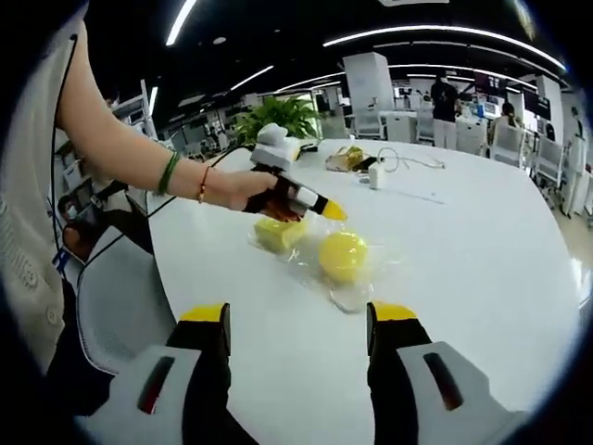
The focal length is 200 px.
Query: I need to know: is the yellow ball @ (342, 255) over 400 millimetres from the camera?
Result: No
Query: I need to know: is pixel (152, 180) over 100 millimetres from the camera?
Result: Yes
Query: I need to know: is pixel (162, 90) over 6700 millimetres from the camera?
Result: No
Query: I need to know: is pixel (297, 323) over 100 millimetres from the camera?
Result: Yes
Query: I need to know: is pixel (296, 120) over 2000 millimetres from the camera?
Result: No
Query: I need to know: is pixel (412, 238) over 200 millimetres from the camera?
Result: Yes
